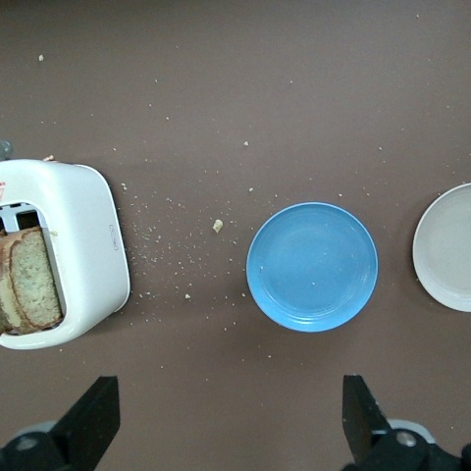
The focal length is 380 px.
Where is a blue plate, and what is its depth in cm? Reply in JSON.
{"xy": [313, 255], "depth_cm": 58.6}
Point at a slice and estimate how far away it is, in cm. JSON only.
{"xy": [21, 265], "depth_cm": 38.5}
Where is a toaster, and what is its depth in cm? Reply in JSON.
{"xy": [10, 195], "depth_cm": 42.3}
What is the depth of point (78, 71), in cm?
56.2
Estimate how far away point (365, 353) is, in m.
0.609
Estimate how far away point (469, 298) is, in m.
0.588
